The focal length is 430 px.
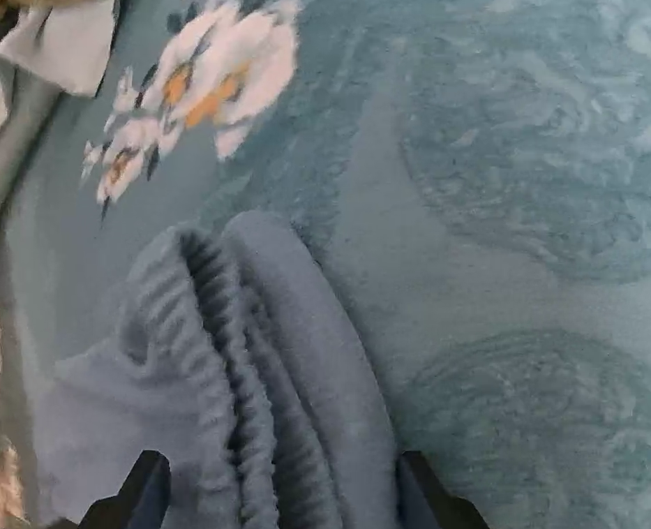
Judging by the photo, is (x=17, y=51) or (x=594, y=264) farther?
(x=17, y=51)

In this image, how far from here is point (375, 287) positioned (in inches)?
5.11

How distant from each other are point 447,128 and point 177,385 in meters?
0.111

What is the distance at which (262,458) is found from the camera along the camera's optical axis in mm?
103

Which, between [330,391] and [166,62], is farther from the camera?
[166,62]

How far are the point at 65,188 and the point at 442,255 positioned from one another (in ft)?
0.947

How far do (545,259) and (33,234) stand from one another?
38.4 centimetres

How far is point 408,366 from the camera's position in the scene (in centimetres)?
12.0

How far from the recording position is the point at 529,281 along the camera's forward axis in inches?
4.07

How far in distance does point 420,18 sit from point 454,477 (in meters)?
0.145

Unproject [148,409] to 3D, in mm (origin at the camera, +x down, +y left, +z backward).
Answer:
(45, 57, -123)

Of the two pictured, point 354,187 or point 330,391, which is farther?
point 354,187

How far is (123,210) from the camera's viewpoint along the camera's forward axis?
22.6 cm

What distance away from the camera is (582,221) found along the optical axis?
96 mm

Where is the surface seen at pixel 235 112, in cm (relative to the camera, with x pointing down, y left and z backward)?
(-6.7, 3.7, -17.5)

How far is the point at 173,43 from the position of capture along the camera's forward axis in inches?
8.33

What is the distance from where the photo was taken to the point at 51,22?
0.770 ft

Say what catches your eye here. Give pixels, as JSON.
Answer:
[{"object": "tan knit", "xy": [0, 2]}]
